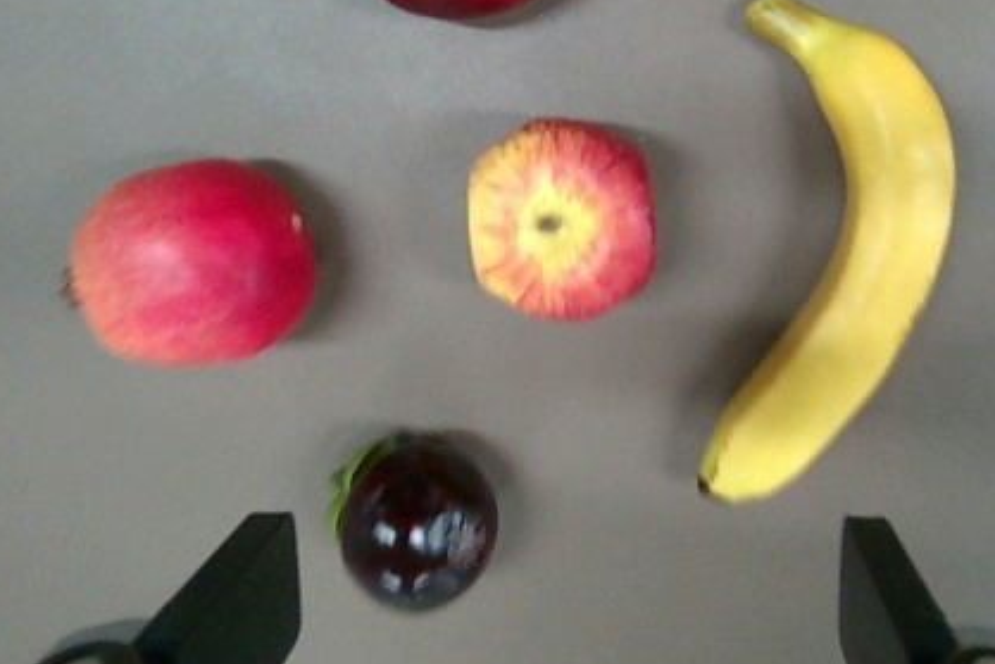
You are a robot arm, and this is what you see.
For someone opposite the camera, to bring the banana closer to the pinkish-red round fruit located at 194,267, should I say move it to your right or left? right
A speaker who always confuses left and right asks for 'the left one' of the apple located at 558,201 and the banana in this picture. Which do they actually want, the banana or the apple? the banana
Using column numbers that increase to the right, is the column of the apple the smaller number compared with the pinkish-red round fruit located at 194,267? no
